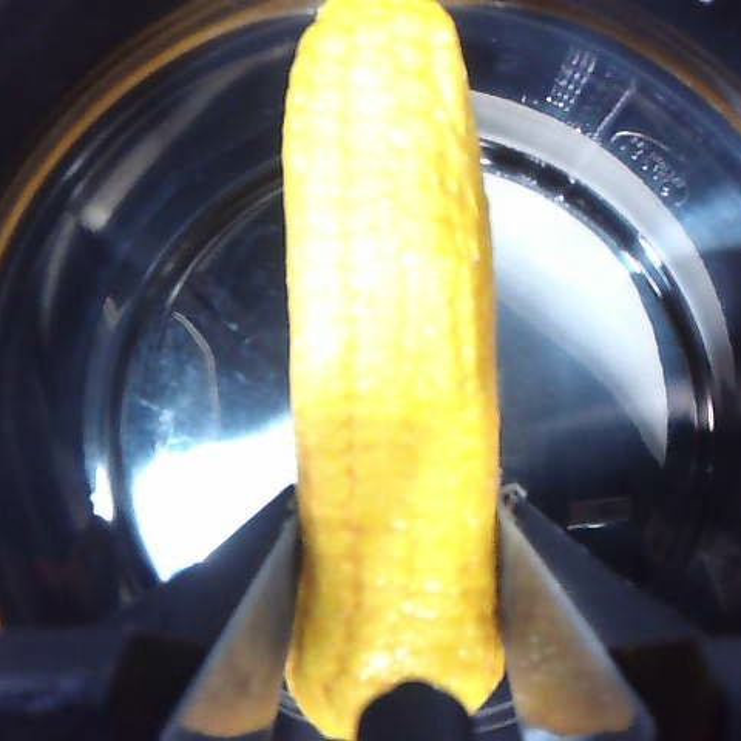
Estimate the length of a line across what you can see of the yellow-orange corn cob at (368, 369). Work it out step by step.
True size ≈ 3.3 cm
Opposite edges: (289, 370), (496, 369)
Apparent size = sqrt((496 - 289)^2 + (370 - 369)^2) = 207 px
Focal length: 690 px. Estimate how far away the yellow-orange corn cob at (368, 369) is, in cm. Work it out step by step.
Depth = focal length * true size / apparent size = 690 * 3.3 / 207 = 11.0 cm
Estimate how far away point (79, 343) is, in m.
0.164
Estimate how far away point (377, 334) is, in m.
0.105
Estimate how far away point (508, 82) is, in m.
0.160
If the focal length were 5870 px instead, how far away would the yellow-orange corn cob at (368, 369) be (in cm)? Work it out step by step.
Depth = focal length * true size / apparent size = 5870 * 3.3 / 207 = 93.6 cm
